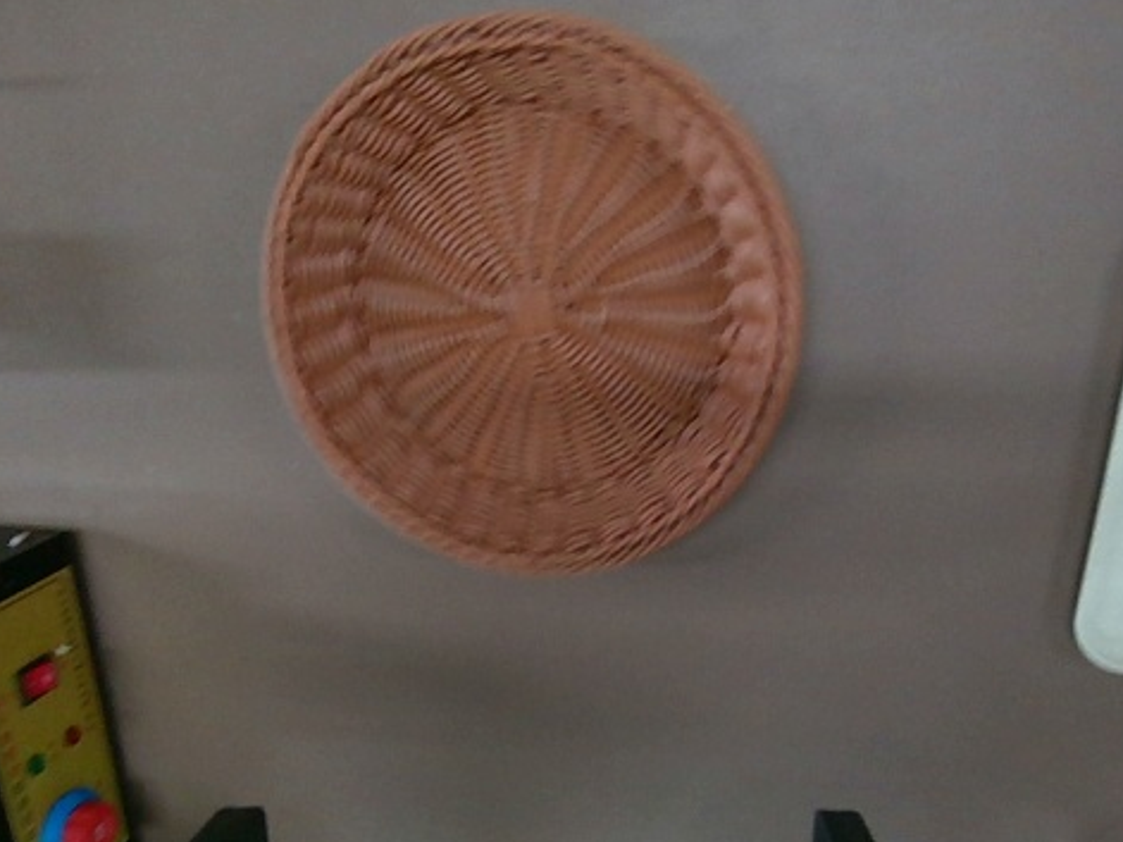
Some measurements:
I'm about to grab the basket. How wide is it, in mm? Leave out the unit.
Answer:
297
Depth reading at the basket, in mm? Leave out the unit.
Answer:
532
